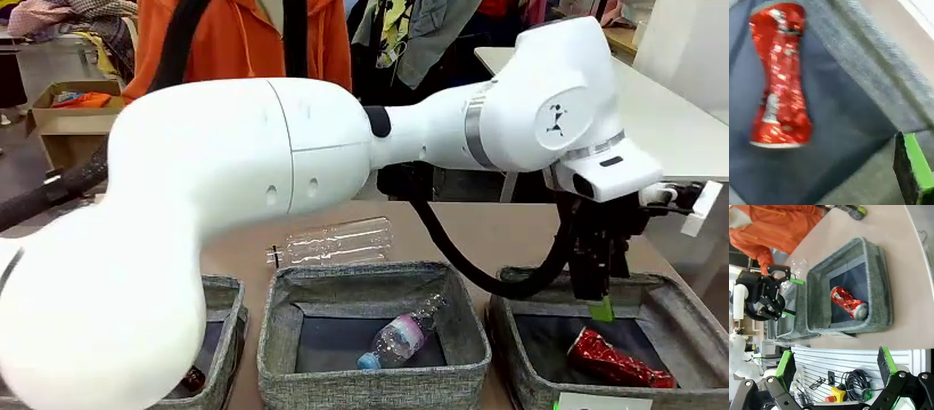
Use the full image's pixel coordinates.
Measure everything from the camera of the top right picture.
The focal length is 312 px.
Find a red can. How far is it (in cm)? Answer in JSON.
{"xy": [780, 76], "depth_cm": 25.6}
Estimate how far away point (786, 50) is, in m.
0.259
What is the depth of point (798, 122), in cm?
25.2
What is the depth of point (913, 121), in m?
0.277
